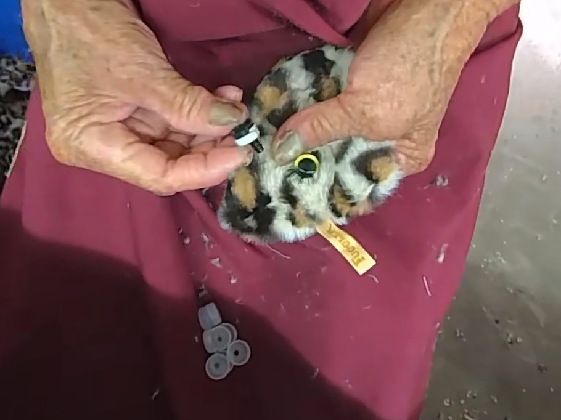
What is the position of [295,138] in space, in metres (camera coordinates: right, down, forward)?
(0.007, -0.036, 0.213)

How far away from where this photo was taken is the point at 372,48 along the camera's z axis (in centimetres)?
19.1

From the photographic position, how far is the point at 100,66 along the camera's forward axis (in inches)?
7.30

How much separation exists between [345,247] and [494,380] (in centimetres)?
77.9

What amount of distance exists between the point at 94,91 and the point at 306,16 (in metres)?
0.098

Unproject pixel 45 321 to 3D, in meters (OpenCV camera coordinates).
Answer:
(-0.162, 0.077, 0.297)

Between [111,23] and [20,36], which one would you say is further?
[20,36]

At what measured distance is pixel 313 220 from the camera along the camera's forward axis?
0.215 meters

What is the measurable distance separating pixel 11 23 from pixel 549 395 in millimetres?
1409

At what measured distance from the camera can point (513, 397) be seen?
0.817 meters

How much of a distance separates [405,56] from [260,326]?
209 mm

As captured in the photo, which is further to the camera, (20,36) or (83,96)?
(20,36)

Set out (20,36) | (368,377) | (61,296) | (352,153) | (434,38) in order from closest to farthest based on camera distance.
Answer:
(434,38)
(352,153)
(368,377)
(61,296)
(20,36)

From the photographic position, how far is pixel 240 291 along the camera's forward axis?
0.322 meters

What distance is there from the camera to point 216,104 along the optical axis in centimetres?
20.3

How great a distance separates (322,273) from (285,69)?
124mm

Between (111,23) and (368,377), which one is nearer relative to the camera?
(111,23)

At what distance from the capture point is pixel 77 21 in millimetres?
182

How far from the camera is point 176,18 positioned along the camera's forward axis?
199 mm

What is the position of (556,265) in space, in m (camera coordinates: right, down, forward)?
(0.584, 0.117, 0.912)

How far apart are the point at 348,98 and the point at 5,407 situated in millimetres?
283

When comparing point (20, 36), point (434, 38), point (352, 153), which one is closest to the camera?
point (434, 38)

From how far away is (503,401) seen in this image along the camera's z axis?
81.4cm
